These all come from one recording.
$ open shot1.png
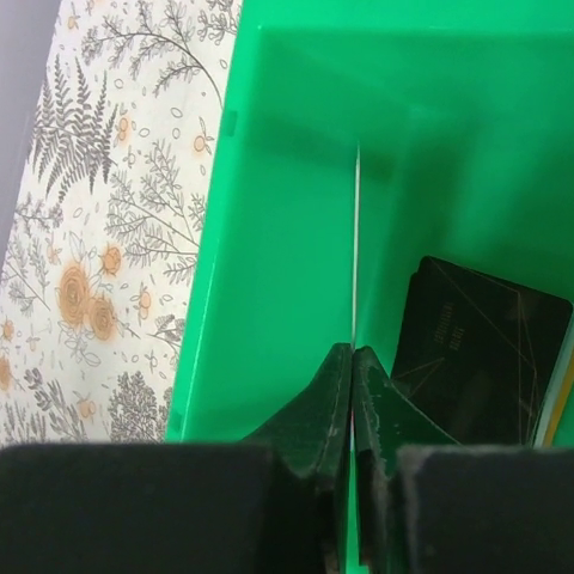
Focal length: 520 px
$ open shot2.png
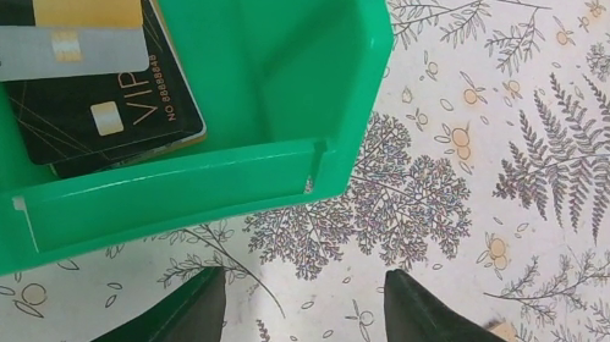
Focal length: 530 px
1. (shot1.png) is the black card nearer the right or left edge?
Right.
